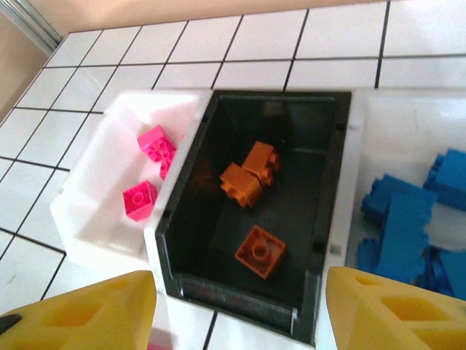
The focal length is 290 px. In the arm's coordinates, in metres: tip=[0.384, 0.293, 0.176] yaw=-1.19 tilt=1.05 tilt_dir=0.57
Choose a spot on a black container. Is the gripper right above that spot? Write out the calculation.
Black container: at (202, 227)
Going straight down, the gripper lands at: (293, 320)
Error right in the picture ≈ -0.073 m
Error up in the picture ≈ 0.079 m
Picture right, in the arm's axes = (cos(yaw), sin(yaw)) = (cos(-1.19), sin(-1.19)) = (0.372, -0.928)
Picture up, in the arm's axes = (-sin(yaw), cos(yaw)) = (0.928, 0.372)
Move = error right * picture right + error up * picture up = -0.073 * (0.372, -0.928) + 0.079 * (0.928, 0.372) = (0.046, 0.097) m
New position = tip + move = (0.384, 0.293) + (0.046, 0.097) = (0.430, 0.390) m
Length of the move = sqrt(0.046^2 + 0.097^2) = 0.107 m
Lined up (within 0.02 m)? 0.107 >= 0.02, so no
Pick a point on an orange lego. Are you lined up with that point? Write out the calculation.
Orange lego: at (261, 251)
Going straight down, the gripper lands at: (293, 320)
Error right in the picture ≈ -0.024 m
Error up in the picture ≈ 0.056 m
Picture right, in the arm's axes = (cos(yaw), sin(yaw)) = (cos(-1.19), sin(-1.19)) = (0.372, -0.928)
Picture up, in the arm's axes = (-sin(yaw), cos(yaw)) = (0.928, 0.372)
Move = error right * picture right + error up * picture up = -0.024 * (0.372, -0.928) + 0.056 * (0.928, 0.372) = (0.043, 0.043) m
New position = tip + move = (0.384, 0.293) + (0.043, 0.043) = (0.427, 0.336) m
Length of the move = sqrt(0.043^2 + 0.043^2) = 0.061 m
Lined up (within 0.02 m)? 0.061 >= 0.02, so no
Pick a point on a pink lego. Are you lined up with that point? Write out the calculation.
Pink lego: at (140, 198)
Going straight down, the gripper lands at: (293, 320)
Error right in the picture ≈ -0.153 m
Error up in the picture ≈ 0.127 m
Picture right, in the arm's axes = (cos(yaw), sin(yaw)) = (cos(-1.19), sin(-1.19)) = (0.372, -0.928)
Picture up, in the arm's axes = (-sin(yaw), cos(yaw)) = (0.928, 0.372)
Move = error right * picture right + error up * picture up = -0.153 * (0.372, -0.928) + 0.127 * (0.928, 0.372) = (0.061, 0.189) m
New position = tip + move = (0.384, 0.293) + (0.061, 0.189) = (0.445, 0.482) m
Length of the move = sqrt(0.061^2 + 0.189^2) = 0.199 m
Lined up (within 0.02 m)? 0.199 >= 0.02, so no
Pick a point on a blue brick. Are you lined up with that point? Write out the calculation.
Blue brick: at (445, 180)
Going straight down, the gripper lands at: (293, 320)
Error right in the picture ≈ 0.121 m
Error up in the picture ≈ 0.089 m
Picture right, in the arm's axes = (cos(yaw), sin(yaw)) = (cos(-1.19), sin(-1.19)) = (0.372, -0.928)
Picture up, in the arm's axes = (-sin(yaw), cos(yaw)) = (0.928, 0.372)
Move = error right * picture right + error up * picture up = 0.121 * (0.372, -0.928) + 0.089 * (0.928, 0.372) = (0.128, -0.079) m
New position = tip + move = (0.384, 0.293) + (0.128, -0.079) = (0.512, 0.214) m
Length of the move = sqrt(0.128^2 + (-0.079)^2) = 0.150 m
Lined up (within 0.02 m)? 0.150 >= 0.02, so no
